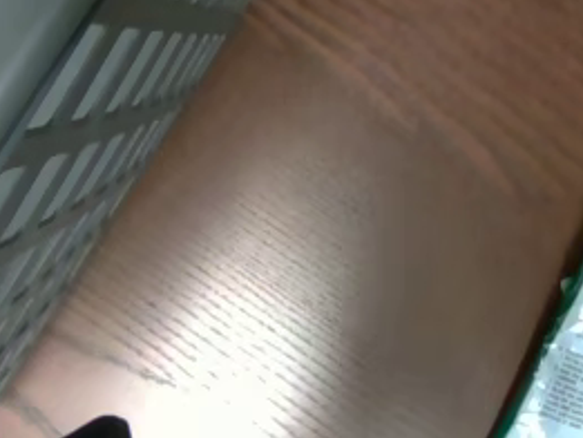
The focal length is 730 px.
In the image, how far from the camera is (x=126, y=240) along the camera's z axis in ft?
1.30

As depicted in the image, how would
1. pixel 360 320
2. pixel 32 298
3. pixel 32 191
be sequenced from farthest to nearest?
pixel 360 320 > pixel 32 298 > pixel 32 191

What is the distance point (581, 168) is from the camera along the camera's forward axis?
351 millimetres

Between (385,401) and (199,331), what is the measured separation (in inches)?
4.13

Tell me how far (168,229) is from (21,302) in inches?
4.22

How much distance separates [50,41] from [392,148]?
0.772 ft

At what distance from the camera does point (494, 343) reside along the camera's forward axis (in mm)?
373

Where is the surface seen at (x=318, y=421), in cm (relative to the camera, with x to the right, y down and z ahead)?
(1.6, 10.9, 39.6)

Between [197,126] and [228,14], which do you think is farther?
[197,126]

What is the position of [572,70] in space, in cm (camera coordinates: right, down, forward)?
(14.0, -7.4, 34.4)

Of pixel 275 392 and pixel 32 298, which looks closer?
pixel 32 298

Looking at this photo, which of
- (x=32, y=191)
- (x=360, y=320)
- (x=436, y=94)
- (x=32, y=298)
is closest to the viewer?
(x=32, y=191)

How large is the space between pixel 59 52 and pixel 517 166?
258 mm

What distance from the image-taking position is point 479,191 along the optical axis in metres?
0.36

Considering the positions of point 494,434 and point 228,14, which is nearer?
point 228,14

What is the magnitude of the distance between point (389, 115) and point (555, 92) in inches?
3.31

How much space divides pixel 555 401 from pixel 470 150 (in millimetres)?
133

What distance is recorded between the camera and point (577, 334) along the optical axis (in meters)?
0.34

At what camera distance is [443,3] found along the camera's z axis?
349 millimetres

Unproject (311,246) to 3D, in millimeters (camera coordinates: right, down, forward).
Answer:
(12, 14, 381)

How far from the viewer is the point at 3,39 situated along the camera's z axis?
0.488ft

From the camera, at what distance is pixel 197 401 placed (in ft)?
1.33

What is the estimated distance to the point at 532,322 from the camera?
0.37 meters
